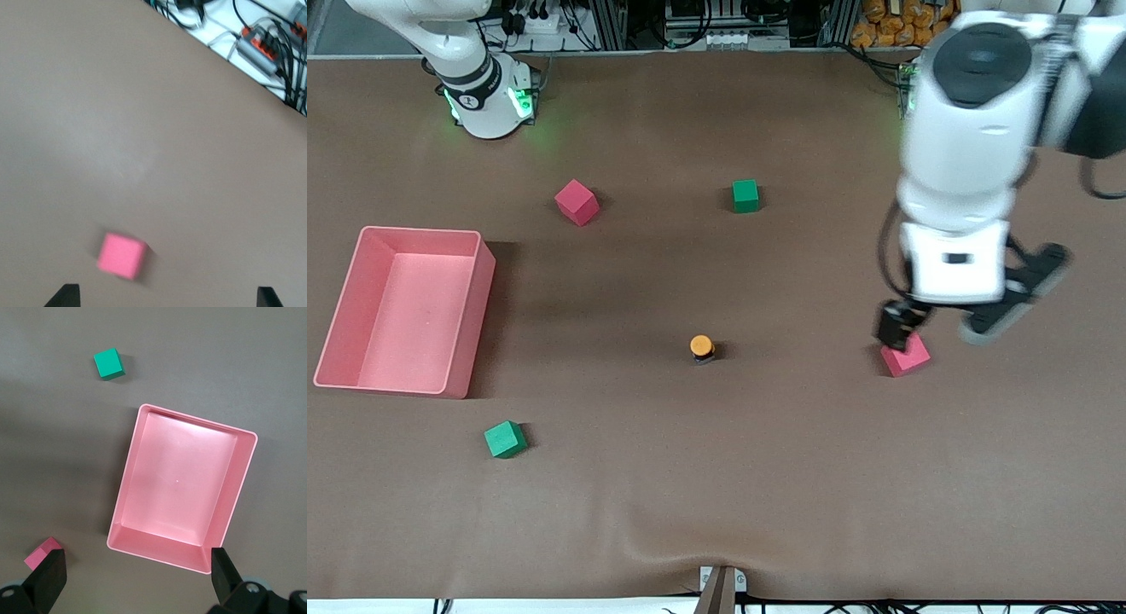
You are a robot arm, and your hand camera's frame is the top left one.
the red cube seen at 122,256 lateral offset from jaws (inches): left 4.0
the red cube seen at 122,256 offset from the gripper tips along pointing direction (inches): 13.2
